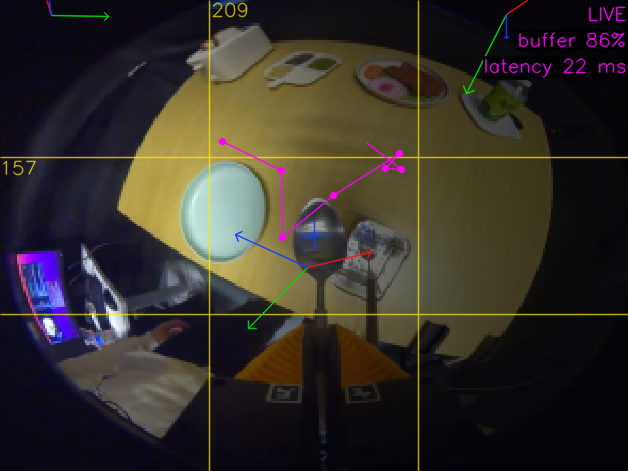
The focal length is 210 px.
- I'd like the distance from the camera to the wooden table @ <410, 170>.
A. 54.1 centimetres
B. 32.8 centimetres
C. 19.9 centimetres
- B
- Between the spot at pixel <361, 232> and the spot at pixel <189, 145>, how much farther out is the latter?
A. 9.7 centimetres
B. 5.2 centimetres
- A
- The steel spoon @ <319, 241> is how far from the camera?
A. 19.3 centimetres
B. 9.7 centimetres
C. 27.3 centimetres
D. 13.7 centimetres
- D
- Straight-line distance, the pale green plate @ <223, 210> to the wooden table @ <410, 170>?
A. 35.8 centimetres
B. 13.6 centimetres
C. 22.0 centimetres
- A
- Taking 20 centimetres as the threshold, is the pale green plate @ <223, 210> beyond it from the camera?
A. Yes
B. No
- A
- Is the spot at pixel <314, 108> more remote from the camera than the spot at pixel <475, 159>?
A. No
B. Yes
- B
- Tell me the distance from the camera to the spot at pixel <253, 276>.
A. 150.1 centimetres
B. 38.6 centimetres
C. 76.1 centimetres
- B
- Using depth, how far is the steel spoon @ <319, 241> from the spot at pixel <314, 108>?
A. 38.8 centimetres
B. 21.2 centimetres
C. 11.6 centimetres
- A
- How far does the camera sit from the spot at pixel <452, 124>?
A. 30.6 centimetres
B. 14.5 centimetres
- A
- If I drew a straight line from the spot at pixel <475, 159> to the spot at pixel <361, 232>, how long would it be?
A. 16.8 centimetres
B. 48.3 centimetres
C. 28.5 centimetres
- C
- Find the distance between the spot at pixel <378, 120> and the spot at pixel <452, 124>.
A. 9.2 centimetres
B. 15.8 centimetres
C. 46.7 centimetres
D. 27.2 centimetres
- B
